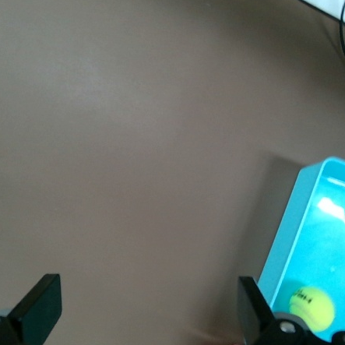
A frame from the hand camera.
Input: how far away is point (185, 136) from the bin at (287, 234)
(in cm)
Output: 22.8 centimetres
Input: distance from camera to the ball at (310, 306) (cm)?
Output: 46.1 centimetres
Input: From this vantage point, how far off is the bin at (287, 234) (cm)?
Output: 46.2 centimetres
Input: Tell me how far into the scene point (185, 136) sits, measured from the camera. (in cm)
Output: 52.1 centimetres
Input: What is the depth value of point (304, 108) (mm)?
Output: 520 millimetres
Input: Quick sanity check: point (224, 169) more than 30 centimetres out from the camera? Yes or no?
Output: yes
